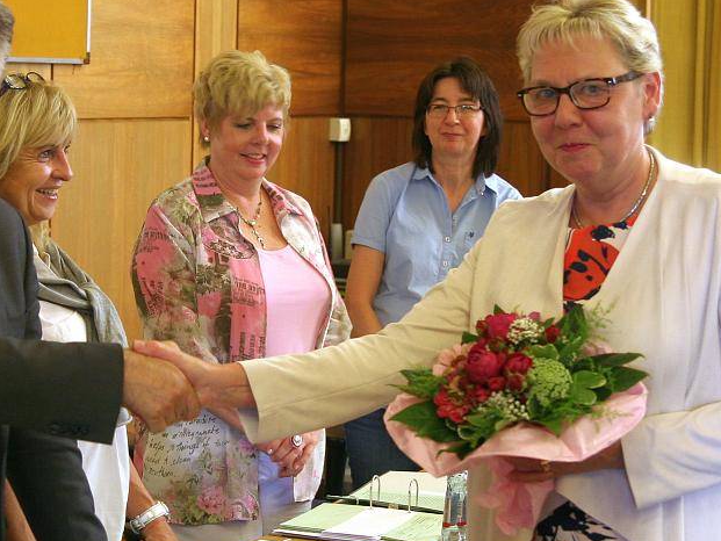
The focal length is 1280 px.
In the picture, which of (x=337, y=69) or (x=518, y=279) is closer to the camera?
(x=518, y=279)

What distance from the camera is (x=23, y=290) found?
2.00 meters

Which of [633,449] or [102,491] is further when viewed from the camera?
[102,491]

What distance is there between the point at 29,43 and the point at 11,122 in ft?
5.90

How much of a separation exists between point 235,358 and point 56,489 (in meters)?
1.24

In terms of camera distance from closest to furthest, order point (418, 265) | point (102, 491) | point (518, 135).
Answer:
point (102, 491) → point (418, 265) → point (518, 135)

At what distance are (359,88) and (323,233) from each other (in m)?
0.81

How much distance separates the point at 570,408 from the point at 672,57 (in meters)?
4.87

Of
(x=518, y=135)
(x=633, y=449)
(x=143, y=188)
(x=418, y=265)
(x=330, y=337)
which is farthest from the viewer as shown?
(x=518, y=135)

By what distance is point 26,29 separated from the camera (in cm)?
439

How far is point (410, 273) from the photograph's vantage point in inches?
172

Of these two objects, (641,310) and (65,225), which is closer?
(641,310)

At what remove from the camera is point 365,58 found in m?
6.86

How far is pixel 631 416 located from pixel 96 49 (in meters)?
3.44

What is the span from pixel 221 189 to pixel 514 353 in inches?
66.5

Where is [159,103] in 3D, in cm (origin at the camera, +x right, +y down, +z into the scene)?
(-83, -69, 525)

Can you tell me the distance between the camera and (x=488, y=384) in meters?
1.87

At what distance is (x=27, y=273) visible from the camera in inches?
79.7

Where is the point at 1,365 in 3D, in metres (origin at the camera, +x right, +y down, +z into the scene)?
(-0.49, 0.13, 1.71)

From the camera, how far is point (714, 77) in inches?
247

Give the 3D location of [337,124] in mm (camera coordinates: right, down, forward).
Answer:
(-123, -773, 6798)

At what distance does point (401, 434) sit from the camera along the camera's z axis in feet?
6.40

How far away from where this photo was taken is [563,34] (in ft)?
7.06
